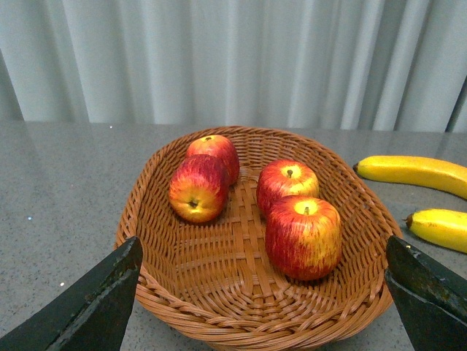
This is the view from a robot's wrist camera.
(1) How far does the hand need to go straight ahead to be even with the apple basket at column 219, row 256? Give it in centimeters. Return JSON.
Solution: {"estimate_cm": 13.5}
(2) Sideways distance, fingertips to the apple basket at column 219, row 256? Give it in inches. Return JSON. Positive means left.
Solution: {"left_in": 0.9}
